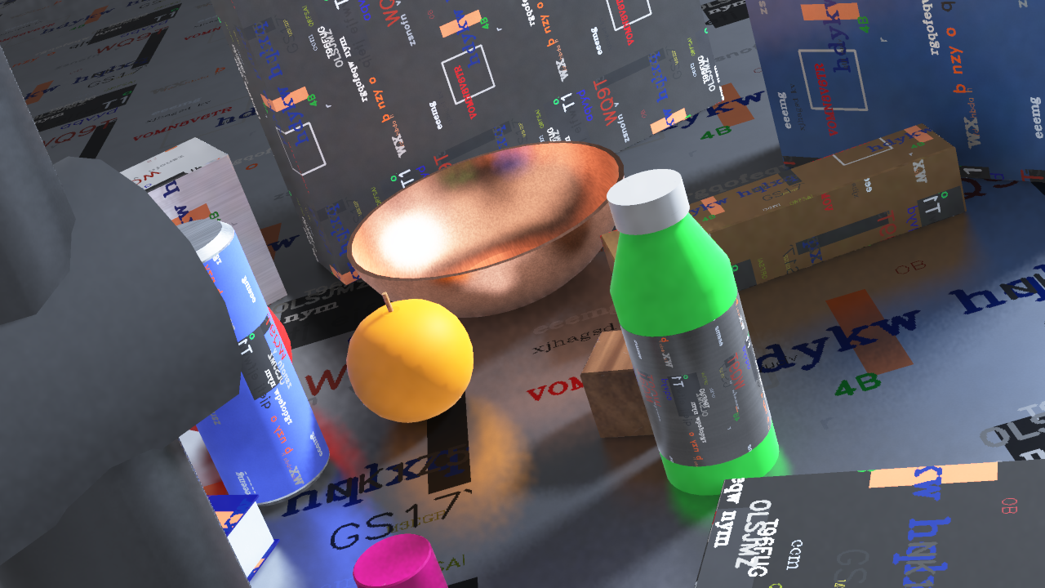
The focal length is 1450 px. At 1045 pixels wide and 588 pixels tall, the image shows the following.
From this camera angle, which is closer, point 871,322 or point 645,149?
point 871,322

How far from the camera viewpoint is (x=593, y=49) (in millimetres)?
925

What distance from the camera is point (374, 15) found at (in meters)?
0.855

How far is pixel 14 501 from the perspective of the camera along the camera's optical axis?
399 millimetres

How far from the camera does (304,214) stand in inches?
35.95

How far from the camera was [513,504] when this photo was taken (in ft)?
2.092

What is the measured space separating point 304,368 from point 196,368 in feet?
1.255

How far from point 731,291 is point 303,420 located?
0.231m

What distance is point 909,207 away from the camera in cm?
73.9

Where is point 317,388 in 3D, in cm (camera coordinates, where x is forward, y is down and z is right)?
(79.0, 5.1, -11.2)

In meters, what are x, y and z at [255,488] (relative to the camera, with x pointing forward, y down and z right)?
(0.688, 0.093, -0.127)

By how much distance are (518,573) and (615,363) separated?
0.107m

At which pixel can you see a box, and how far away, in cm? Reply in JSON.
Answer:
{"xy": [830, 206], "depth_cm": 73.2}

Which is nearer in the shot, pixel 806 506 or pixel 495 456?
pixel 806 506

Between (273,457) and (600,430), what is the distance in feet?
0.509

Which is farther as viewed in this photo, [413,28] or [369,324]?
[413,28]

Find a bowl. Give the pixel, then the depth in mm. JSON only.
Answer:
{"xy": [491, 228], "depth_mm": 879}

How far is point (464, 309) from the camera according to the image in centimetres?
76.8

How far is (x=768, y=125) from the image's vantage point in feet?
3.024
